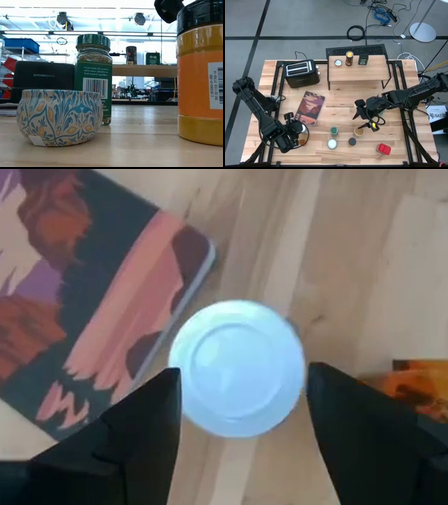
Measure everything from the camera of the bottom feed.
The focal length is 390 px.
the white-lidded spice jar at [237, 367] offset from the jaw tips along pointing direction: 0.02 meters.
